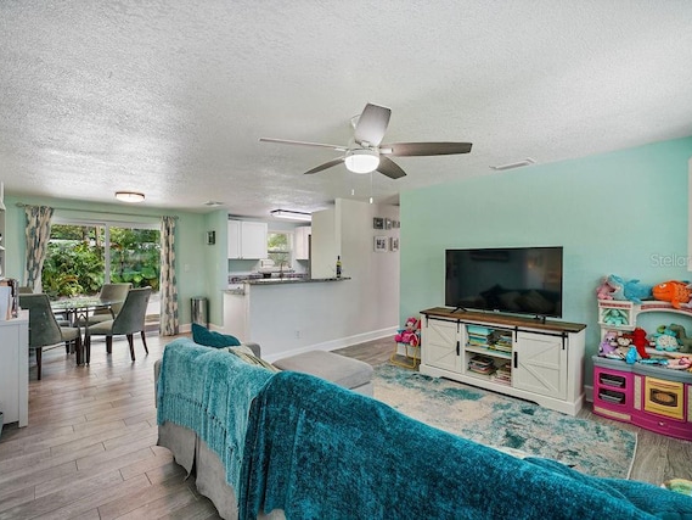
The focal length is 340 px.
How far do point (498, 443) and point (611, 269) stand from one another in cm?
201

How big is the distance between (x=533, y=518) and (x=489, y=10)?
1676mm

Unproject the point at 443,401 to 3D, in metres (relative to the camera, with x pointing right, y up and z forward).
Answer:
(0.94, -1.38, 3.37)

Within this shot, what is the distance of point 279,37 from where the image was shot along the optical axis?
1513 mm

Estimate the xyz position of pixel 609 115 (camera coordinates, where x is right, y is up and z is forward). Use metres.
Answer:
(1.81, 1.00, 2.43)

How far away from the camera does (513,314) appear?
12.8ft

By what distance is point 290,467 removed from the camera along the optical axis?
1222 mm

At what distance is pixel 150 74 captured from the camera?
5.86 feet

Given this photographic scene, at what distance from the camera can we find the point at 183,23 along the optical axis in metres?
1.40

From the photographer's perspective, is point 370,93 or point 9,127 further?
point 9,127

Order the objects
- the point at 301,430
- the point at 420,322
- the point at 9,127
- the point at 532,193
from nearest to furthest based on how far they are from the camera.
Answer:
the point at 301,430, the point at 9,127, the point at 532,193, the point at 420,322

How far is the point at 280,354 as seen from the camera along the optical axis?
471cm

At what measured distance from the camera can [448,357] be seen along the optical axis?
3972 millimetres

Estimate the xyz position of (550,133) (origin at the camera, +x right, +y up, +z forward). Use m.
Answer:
(1.60, 0.99, 2.76)

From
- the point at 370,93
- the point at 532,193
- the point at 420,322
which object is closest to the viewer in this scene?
the point at 370,93

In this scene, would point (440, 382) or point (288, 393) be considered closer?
point (288, 393)

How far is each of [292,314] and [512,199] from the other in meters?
3.17

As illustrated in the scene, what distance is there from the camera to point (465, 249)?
4.29 metres

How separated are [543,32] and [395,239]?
492 centimetres

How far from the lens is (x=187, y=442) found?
6.78 feet

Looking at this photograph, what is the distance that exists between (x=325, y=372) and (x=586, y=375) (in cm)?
270

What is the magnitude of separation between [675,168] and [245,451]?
152 inches

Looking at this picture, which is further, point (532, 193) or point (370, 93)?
point (532, 193)
